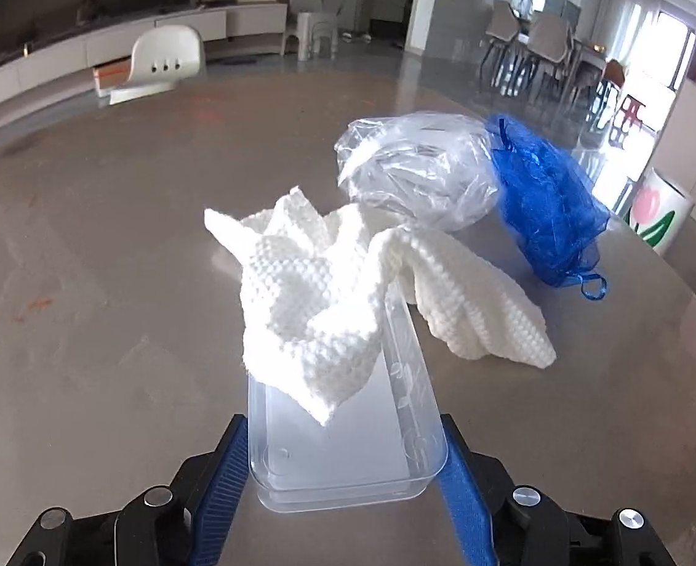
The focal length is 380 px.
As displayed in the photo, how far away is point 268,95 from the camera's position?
381 millimetres

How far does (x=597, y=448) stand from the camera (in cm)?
12.8

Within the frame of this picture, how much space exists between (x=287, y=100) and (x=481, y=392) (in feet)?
1.167

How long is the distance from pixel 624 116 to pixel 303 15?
386.8cm

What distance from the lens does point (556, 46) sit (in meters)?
2.599

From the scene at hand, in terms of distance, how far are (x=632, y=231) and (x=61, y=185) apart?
19.70 inches

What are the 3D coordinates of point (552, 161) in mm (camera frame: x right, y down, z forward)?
(103, -65, 166)

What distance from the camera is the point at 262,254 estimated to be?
0.133 m

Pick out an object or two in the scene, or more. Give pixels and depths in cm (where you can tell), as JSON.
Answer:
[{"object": "white paper towel", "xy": [332, 303], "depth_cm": 10.7}, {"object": "big grey bench", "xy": [60, 303], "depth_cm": 14.4}, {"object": "blue mesh pouch", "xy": [546, 209]}, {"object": "clear plastic tray", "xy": [344, 449]}, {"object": "crumpled clear plastic bag", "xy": [416, 167]}]

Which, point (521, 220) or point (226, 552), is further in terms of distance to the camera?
point (521, 220)

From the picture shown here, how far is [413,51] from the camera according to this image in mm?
3265

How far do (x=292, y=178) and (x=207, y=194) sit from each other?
5.7cm

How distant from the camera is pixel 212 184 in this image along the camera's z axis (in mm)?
229

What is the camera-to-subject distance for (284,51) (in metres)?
2.450

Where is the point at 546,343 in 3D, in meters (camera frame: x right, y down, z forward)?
(0.089, 0.025, 0.151)

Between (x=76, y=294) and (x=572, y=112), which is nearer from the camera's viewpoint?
(x=76, y=294)

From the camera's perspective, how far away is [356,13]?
352.3 centimetres

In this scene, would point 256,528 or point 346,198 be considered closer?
point 256,528
